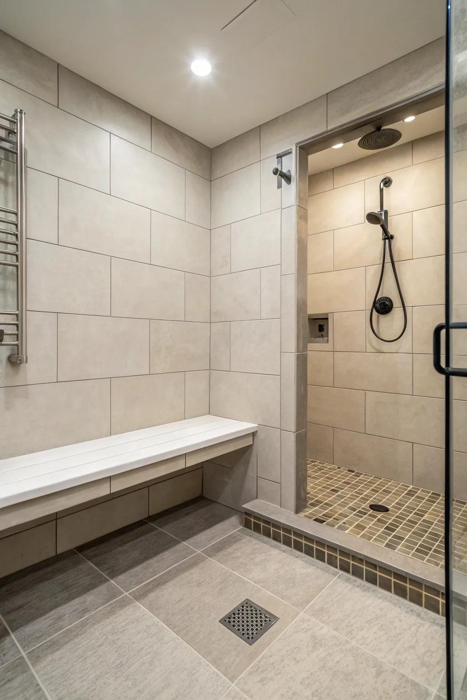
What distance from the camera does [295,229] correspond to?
235cm

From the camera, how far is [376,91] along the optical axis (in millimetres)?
2039

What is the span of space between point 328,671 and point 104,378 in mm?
1752

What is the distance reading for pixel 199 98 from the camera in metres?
2.28

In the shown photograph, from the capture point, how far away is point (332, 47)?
1.88 meters

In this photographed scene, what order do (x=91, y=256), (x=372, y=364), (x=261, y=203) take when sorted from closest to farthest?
(x=91, y=256), (x=261, y=203), (x=372, y=364)

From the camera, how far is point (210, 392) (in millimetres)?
2900

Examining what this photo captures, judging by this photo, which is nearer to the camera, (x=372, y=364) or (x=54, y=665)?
(x=54, y=665)

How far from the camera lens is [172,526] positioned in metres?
2.43

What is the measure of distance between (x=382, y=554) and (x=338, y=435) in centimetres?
143

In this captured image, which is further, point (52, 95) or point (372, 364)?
point (372, 364)

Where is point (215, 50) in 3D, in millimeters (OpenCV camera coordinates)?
(-91, -1549, 1905)

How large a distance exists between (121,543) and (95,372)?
1.04 meters

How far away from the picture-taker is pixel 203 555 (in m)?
2.11

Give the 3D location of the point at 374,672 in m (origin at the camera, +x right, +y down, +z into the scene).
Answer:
(0.52, 1.20, 1.37)

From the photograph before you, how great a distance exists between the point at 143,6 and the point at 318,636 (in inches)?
112

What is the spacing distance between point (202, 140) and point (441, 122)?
1.68m

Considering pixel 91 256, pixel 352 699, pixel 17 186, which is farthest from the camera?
pixel 91 256

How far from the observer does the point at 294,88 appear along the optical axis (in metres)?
2.18

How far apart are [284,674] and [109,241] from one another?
2270 millimetres

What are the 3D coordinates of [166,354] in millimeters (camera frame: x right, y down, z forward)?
(-471, 30, 2580)

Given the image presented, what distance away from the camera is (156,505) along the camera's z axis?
8.49 ft

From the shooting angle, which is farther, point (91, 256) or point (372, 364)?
point (372, 364)
